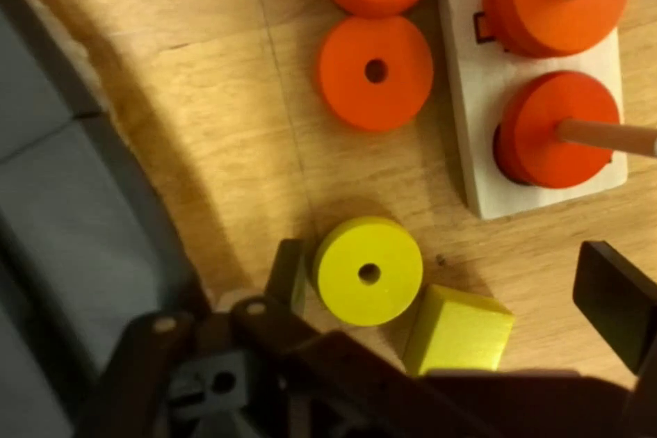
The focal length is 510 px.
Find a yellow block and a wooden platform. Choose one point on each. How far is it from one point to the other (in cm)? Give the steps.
Yellow block: at (466, 334), depth: about 17.2 cm
Wooden platform: at (480, 104), depth: about 16.2 cm
Difference across the image: about 7.6 cm
Depth difference = 17.2 - 16.2 = 1.0 cm
Total distance = sqrt(difference across the image^2 + depth difference^2) = sqrt(7.6^2 + 1.0^2) = 7.7 cm
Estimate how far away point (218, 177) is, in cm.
16.6
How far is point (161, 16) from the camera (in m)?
0.15
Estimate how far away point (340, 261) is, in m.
0.17
